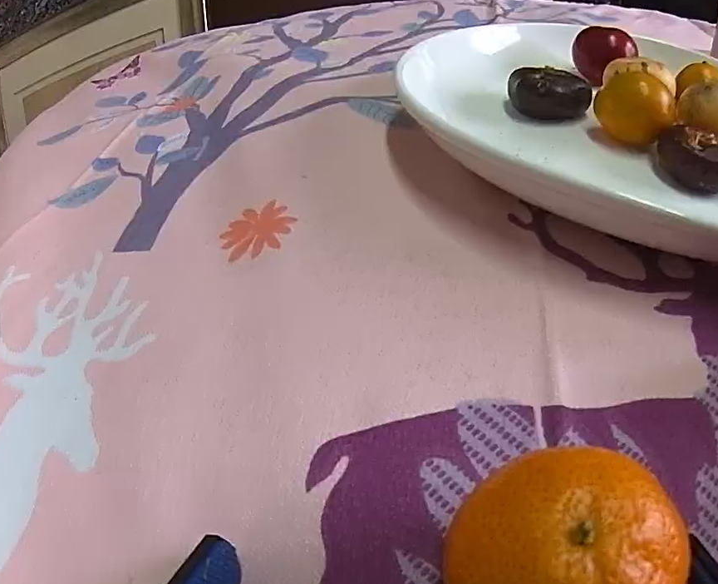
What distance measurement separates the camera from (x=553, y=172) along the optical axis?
0.472 ft

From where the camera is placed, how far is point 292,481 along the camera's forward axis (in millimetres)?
122

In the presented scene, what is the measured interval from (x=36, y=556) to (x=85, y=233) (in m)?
0.163

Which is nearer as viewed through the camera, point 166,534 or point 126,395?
point 166,534

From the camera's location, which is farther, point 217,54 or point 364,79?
point 217,54

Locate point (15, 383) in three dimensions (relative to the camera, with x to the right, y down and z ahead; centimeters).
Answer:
(-13.1, 2.6, 15.9)

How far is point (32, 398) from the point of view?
0.508 feet

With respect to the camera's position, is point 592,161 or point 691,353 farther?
point 592,161

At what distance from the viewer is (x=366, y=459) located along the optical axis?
0.124m

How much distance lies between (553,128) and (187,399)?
0.203 metres

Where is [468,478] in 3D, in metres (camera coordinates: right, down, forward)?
(0.026, 0.045, 0.116)

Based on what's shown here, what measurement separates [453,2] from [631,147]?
13.11 inches

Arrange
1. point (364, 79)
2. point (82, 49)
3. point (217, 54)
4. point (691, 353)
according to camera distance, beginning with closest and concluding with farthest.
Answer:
point (691, 353) → point (364, 79) → point (217, 54) → point (82, 49)

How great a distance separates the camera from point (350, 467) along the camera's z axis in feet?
0.403

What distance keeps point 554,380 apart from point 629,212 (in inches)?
2.18

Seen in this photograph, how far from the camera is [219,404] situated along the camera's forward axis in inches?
5.65

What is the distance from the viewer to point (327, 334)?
0.157m

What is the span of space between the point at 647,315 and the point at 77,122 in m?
0.434

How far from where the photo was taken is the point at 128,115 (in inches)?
13.97

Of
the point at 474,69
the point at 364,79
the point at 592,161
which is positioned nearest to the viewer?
the point at 592,161

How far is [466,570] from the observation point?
0.244 ft

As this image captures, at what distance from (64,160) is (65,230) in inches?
4.39

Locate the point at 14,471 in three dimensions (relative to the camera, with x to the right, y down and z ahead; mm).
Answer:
(-116, 49, 133)
